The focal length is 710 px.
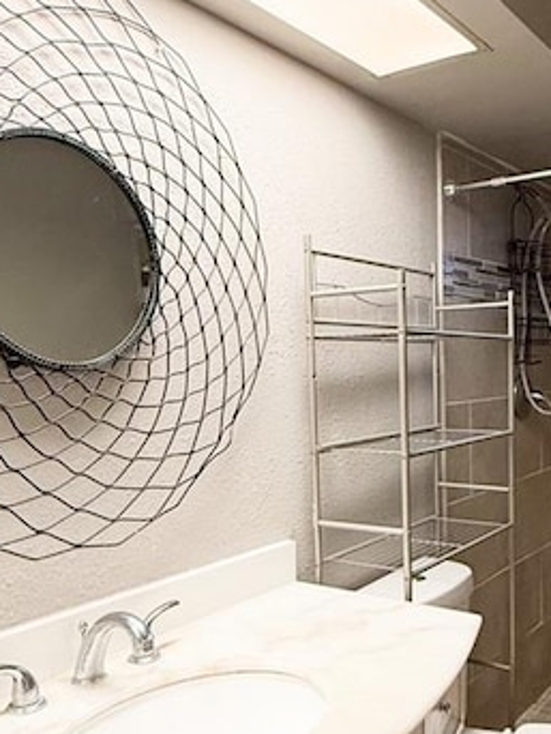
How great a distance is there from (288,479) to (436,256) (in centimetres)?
92

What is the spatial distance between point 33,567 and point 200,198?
756 millimetres

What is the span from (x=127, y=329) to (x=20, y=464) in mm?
291

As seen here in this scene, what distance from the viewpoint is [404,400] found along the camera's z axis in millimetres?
1604

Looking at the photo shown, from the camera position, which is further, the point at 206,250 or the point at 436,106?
the point at 436,106

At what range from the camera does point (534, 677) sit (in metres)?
2.54

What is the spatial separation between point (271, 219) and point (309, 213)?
14 centimetres

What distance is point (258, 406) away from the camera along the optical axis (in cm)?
159

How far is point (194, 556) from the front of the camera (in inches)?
56.9

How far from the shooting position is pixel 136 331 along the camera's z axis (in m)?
1.32

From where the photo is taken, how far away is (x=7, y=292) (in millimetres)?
1191

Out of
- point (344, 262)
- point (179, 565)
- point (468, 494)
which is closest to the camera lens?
point (179, 565)

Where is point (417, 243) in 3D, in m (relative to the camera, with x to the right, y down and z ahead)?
(0.44, -0.36, 2.10)

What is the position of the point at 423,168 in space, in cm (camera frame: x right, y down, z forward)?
(46, -58, 214)

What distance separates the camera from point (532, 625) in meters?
2.53

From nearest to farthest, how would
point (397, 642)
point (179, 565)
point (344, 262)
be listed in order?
1. point (397, 642)
2. point (179, 565)
3. point (344, 262)

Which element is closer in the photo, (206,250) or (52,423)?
(52,423)

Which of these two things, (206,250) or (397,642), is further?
(206,250)

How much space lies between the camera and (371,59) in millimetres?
1756

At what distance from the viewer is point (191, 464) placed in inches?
56.9

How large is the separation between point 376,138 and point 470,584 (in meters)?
1.26

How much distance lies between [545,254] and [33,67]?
2.05 m

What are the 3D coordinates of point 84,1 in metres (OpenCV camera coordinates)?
(-0.31, -0.61, 1.35)
